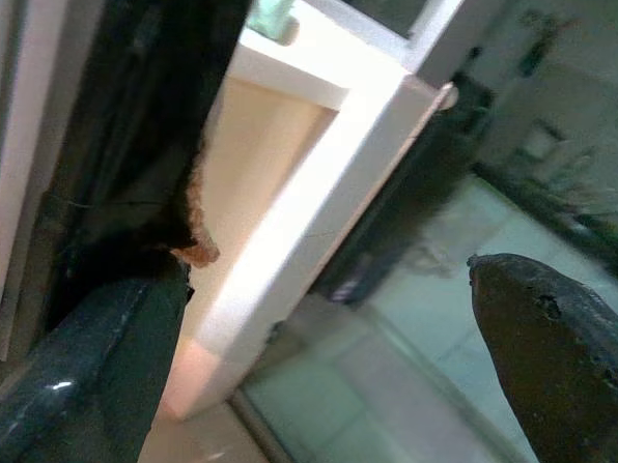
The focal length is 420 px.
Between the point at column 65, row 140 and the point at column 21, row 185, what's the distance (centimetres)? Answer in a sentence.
I'd say 1.2 cm.

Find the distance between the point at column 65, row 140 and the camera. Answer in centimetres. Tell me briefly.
About 6.2 cm from the camera.

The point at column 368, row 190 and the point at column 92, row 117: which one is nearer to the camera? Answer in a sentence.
The point at column 92, row 117 sits closer.

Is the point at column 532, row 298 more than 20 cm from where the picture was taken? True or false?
false

